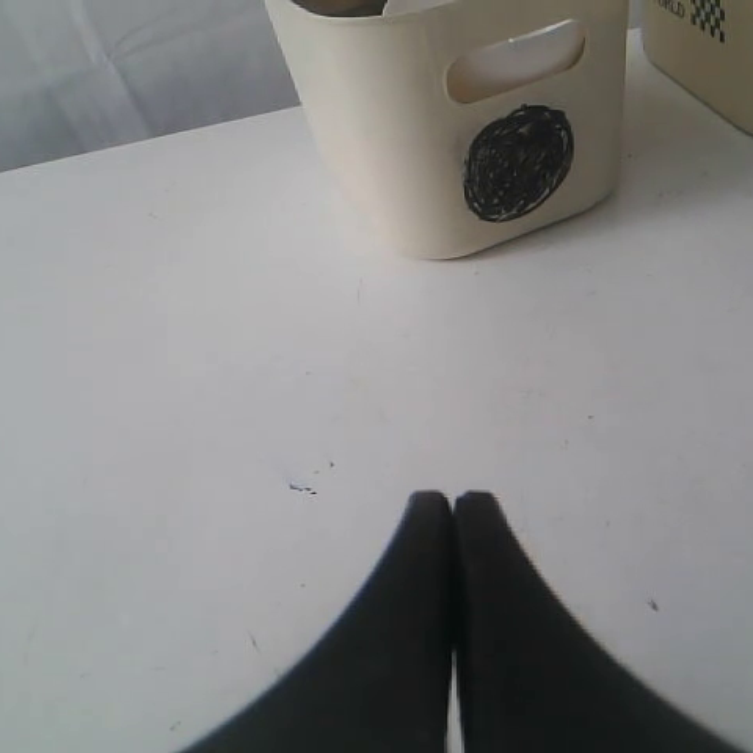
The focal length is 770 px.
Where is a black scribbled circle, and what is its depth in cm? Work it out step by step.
Position in the image: (518, 160)
Edges: (464, 192), (571, 134)
Apparent span = sqrt((571 - 464)^2 + (192 - 134)^2) = 122 px
Actual span: about 6.9 cm
Depth = focal length * actual span / apparent span = 770 * 6.9 / 122 = 43.5 cm
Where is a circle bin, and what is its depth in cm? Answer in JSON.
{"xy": [455, 171], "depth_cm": 42.0}
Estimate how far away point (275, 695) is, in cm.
6.7
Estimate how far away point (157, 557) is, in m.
0.326
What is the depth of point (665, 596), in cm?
27.1
